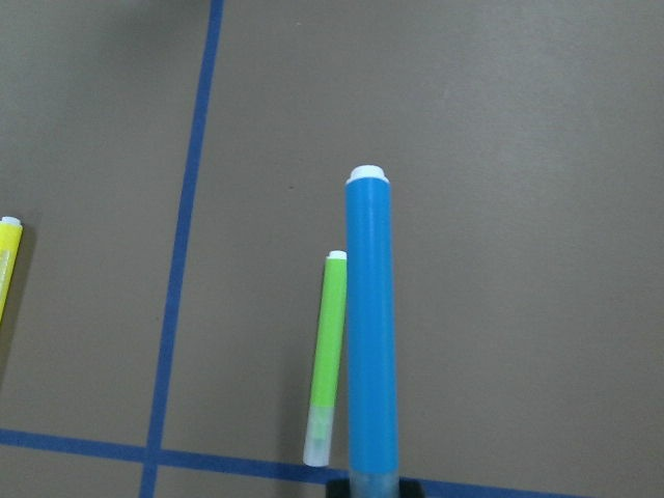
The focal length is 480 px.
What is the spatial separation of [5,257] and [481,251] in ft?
1.080

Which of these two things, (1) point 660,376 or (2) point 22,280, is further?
(2) point 22,280

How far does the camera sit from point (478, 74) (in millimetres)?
334

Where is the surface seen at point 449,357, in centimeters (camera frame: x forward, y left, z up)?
(30.2, -7.4, -7.0)

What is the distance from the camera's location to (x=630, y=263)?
30.0 cm

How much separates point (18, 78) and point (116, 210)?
145 mm

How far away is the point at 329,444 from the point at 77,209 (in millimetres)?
244

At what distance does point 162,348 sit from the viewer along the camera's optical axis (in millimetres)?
323

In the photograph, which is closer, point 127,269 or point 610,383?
point 610,383

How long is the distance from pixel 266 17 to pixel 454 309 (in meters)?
0.256

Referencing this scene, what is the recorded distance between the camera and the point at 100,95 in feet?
1.199

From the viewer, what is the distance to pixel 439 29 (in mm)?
344

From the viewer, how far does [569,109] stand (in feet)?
1.057

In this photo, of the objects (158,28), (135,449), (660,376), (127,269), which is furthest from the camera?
(158,28)

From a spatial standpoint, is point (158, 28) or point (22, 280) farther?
point (158, 28)

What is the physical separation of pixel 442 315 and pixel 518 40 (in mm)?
200

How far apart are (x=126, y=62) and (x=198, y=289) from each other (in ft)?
0.620

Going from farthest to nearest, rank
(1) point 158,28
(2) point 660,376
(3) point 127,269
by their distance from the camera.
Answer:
(1) point 158,28, (3) point 127,269, (2) point 660,376

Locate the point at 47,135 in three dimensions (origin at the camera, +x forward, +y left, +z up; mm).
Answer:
(365, 218, 86)

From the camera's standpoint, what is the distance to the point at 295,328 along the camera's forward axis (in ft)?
1.034

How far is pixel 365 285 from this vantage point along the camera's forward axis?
0.152 meters

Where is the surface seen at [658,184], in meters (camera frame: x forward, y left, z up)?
(0.307, -0.210, 0.041)

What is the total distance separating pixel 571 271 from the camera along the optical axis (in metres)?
0.303
